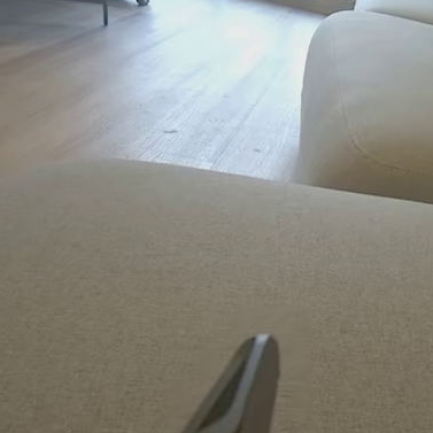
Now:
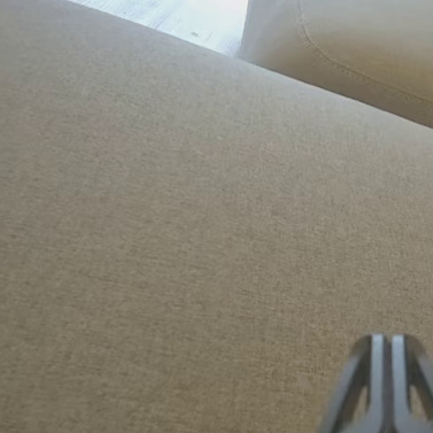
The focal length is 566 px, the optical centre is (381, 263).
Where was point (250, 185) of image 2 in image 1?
[319, 309]
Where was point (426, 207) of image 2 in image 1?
out of view
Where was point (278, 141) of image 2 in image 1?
[339, 261]
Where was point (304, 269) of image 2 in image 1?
[375, 382]
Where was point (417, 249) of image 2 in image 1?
out of view
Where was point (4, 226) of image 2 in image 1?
[119, 384]
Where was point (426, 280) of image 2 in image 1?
out of view
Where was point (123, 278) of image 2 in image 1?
hidden
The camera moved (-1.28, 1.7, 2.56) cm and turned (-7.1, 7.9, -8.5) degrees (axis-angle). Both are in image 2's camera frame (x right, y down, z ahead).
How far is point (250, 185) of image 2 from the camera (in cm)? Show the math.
Match in image 1: (319, 309)
Lens distortion: small
With the camera's turn undone = (319, 309) rotated by (7.1, -7.9, 8.5) degrees = (238, 223)
Disparity in y = 223 - 185 = 38 px
Pixels from centre = 223 - 263 = -40 px
Depth = (focal length × move down - pixels from centre × move ahead) / disparity = (566 × 1.7 - (-40) × 2.56) / 38 = (962.2 - (-102.4)) / 38 = 1064.6 / 38 = 28.0 cm
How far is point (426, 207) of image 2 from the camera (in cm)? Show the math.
Match in image 1: out of view, so can't triangulate
Depth by eye ≈ 33.1 cm
